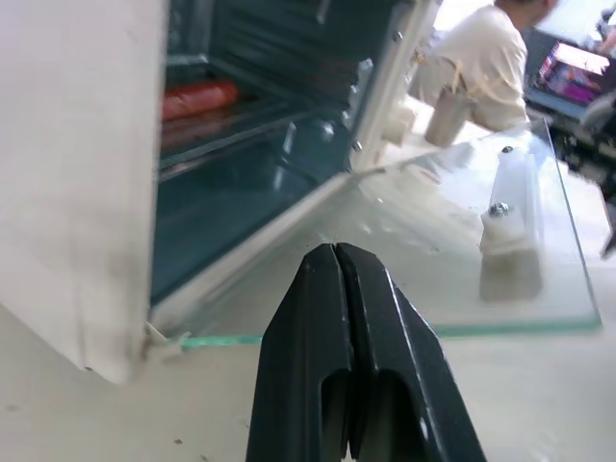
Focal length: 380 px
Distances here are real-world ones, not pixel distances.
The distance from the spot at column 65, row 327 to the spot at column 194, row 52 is 300 mm.
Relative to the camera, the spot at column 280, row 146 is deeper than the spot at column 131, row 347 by 237 mm.
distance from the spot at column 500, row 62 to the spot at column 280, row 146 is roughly 903 mm
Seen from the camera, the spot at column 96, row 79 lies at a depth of 90 mm.
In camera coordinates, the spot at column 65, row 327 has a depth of 149 mm.
